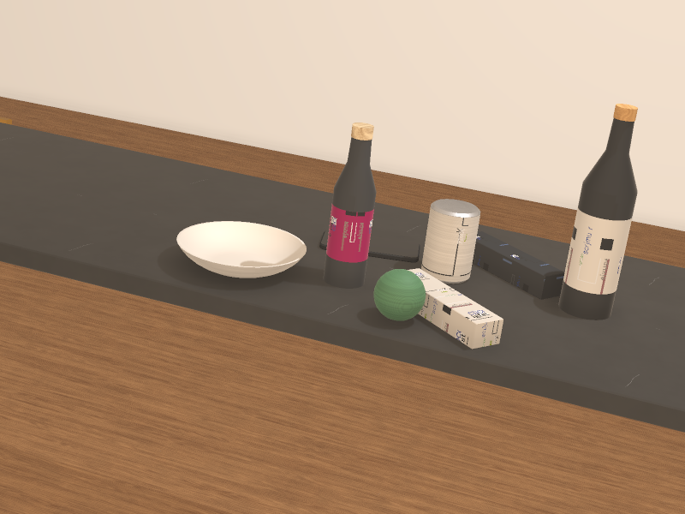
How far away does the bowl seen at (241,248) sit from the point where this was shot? 169 cm
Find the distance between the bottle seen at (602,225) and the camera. 156 cm
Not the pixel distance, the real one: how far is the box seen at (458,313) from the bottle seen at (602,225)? 25 cm
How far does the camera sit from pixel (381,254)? 174 cm
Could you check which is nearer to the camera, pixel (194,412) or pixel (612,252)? pixel (612,252)
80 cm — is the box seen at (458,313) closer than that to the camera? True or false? false
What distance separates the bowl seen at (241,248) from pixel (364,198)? 23 cm
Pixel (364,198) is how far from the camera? 157 cm
